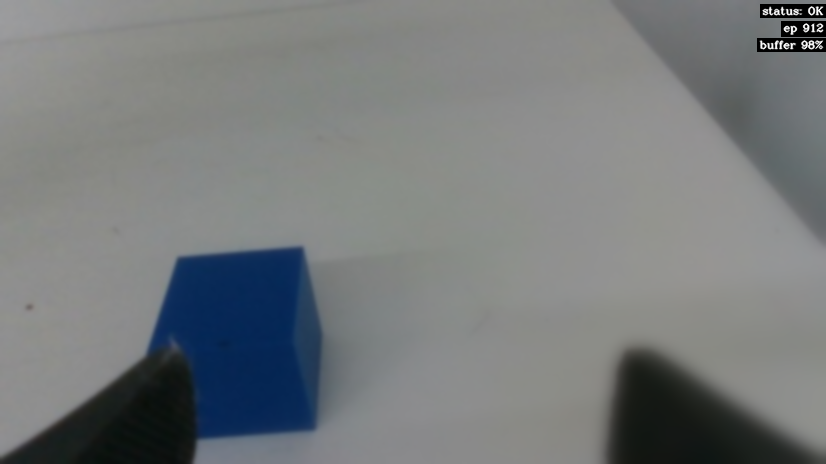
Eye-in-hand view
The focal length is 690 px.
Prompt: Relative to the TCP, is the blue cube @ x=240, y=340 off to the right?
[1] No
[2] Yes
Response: [1] No

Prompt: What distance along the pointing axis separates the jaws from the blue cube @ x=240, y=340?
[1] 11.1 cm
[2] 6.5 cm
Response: [1] 11.1 cm

